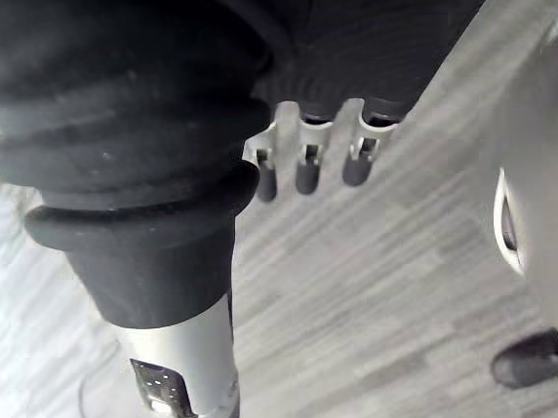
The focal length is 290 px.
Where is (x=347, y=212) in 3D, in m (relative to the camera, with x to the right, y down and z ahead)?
(0.152, 0.009, 0.647)

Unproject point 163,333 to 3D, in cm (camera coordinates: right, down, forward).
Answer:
(-2.6, 2.8, 6.5)

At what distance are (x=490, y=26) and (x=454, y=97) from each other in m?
0.13

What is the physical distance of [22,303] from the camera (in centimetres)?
108.5

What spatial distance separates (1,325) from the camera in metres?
1.14

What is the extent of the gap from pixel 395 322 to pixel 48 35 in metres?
0.68

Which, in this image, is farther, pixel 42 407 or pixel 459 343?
pixel 42 407

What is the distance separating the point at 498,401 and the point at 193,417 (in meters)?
0.71

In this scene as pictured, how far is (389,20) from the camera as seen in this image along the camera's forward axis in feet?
0.23

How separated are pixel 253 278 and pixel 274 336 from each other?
15.0cm

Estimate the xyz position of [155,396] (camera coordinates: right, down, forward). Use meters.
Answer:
(-0.031, 0.048, 0.073)

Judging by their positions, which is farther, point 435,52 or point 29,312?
point 29,312

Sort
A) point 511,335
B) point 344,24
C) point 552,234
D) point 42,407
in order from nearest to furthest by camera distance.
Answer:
point 344,24, point 552,234, point 511,335, point 42,407

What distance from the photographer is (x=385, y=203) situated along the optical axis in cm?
61.8

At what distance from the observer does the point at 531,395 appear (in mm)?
513

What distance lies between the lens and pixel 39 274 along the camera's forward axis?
1.05 meters

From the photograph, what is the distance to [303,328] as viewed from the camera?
0.67 meters

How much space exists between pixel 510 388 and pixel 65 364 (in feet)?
4.14

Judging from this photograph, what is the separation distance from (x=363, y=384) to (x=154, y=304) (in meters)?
0.70

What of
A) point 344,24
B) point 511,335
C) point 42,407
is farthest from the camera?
point 42,407

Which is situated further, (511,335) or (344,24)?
(511,335)

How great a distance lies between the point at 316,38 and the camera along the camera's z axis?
67 mm

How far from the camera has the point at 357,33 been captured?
0.07 meters
